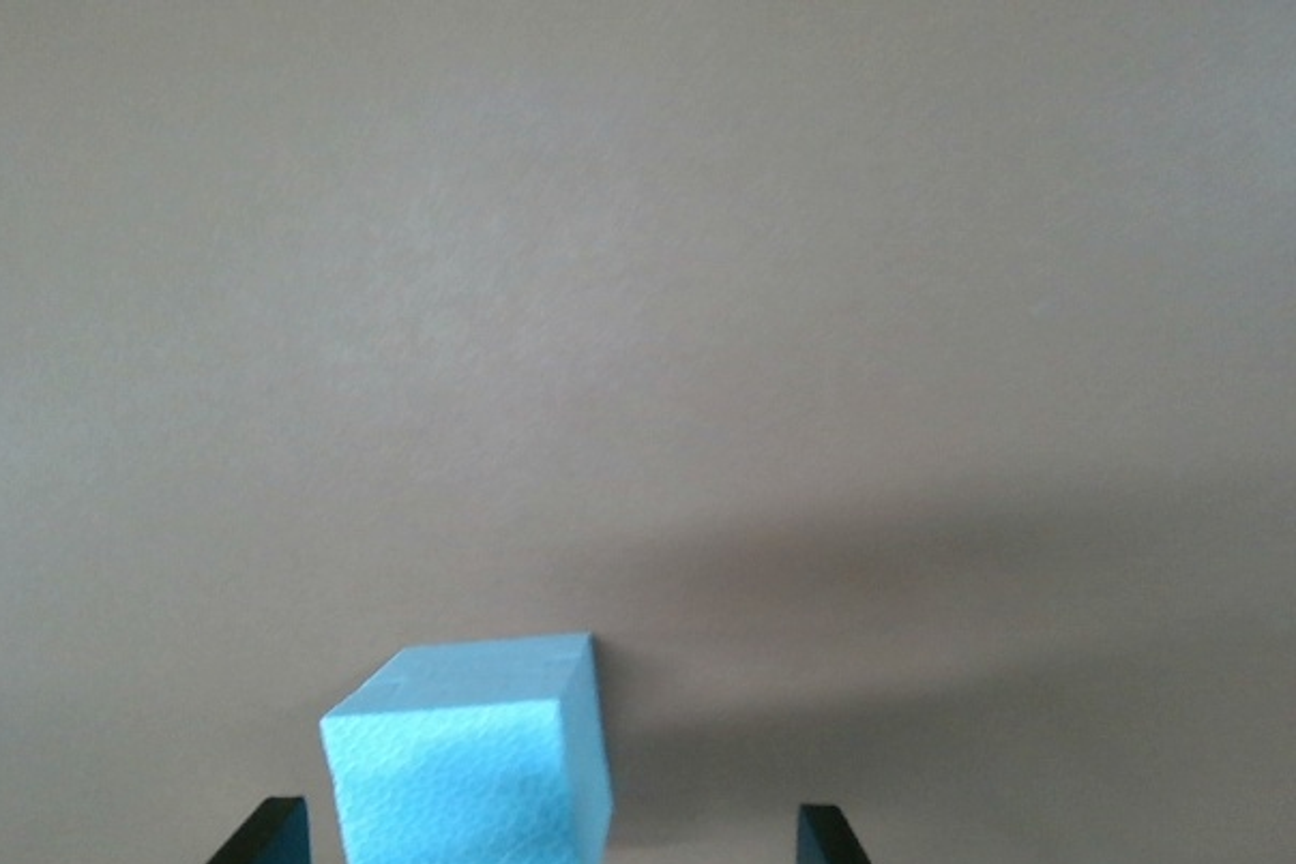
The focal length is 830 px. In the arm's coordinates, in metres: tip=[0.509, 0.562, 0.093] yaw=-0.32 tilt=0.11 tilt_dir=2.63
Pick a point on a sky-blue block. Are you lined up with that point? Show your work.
Sky-blue block: at (468, 766)
Spot straight below the gripper: (602, 705)
Offset right in the picture ≈ -0.028 m
Offset up in the picture ≈ -0.004 m
Picture right, in the arm's axes = (cos(yaw), sin(yaw)) = (cos(-0.32), sin(-0.32)) = (0.949, -0.315)
Picture up, in the arm's axes = (-sin(yaw), cos(yaw)) = (0.315, 0.949)
Move = offset right × picture right + offset up × picture up = -0.028 × (0.949, -0.315) + (-0.004) × (0.315, 0.949) = (-0.028, 0.005) m
New position = tip + move = (0.509, 0.562) + (-0.028, 0.005) = (0.481, 0.567) m
Distance to move = √((-0.028)² + 0.005²) = 0.028 m
Lined up (within 0.02 m)? 0.028 ≥ 0.02, so no
